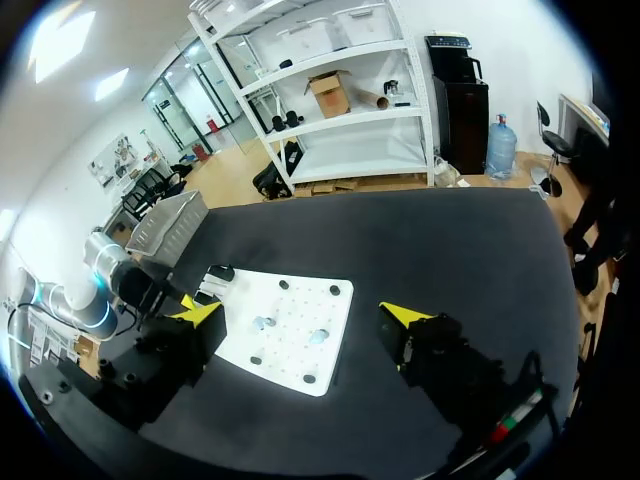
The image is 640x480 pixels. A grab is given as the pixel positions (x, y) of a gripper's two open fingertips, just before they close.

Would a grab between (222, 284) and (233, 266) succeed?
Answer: Yes

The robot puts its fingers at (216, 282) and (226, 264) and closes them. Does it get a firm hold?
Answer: Yes

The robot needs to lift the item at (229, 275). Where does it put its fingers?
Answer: [[219, 285], [230, 263]]

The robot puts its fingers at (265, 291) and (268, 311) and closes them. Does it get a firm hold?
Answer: No

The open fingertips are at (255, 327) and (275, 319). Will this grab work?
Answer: No

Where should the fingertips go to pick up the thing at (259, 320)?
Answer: [[262, 312], [265, 334]]

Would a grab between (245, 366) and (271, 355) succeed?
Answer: Yes

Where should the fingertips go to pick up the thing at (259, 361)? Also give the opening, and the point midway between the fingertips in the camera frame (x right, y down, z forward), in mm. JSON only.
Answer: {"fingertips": [[256, 372], [259, 350]], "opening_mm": 32, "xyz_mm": [-67, 174, 244]}

